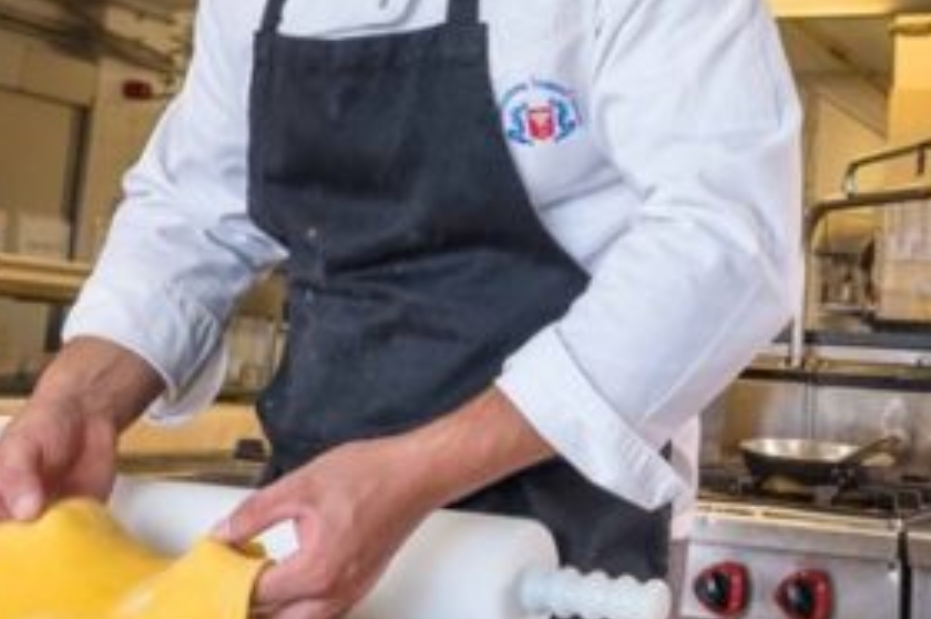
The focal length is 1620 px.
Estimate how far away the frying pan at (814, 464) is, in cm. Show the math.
Edge pixels: (738, 446), (886, 452)
Physical size ≈ 23.9 cm
Size in pixels = √((886 - 738)² + (452 - 446)²) = 148 px
Distance = focal length · physical size / size in pixels = 1620 · 23.9 / 148 = 261.6 cm
